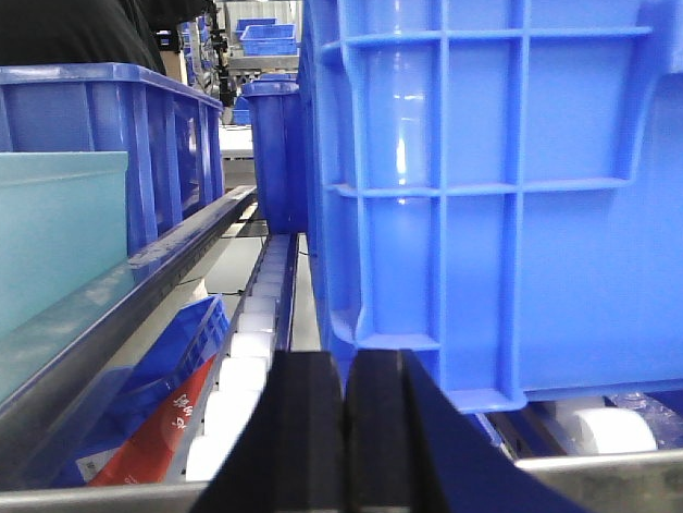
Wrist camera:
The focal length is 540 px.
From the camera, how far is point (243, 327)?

37.0 centimeters

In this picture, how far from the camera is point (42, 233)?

33.1 centimeters

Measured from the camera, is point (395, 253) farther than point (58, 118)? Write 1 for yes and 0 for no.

0

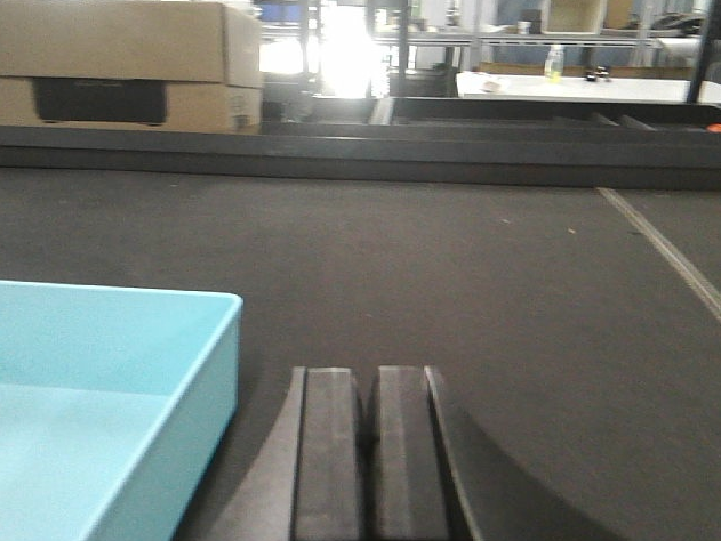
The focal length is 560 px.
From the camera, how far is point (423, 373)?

10.9 centimeters

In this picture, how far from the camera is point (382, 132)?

119.8 centimeters

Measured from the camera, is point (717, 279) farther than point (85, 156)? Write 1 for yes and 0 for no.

0

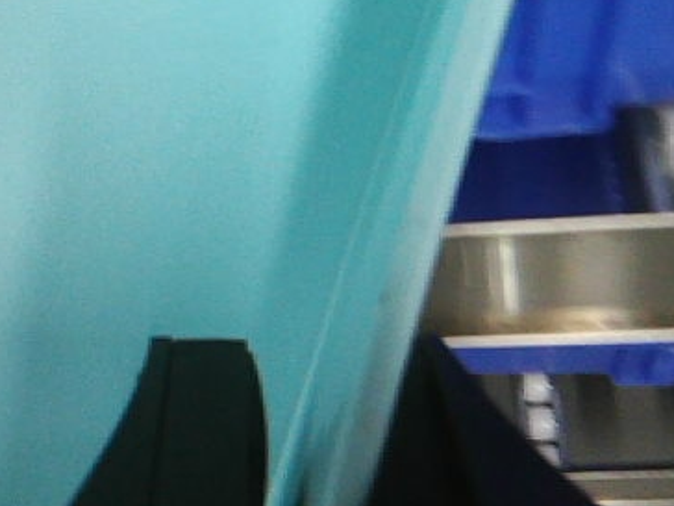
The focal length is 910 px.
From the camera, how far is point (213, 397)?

10.1 centimeters

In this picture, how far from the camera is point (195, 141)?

18.0 centimeters

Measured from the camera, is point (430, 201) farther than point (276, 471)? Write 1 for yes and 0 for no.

0

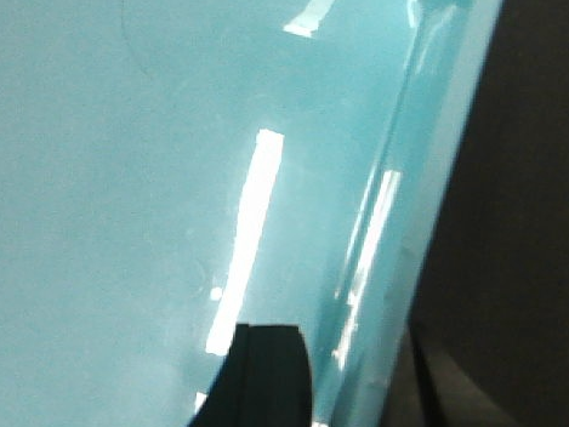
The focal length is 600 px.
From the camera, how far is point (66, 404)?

18.8 centimeters

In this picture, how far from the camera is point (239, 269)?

18.5 centimeters

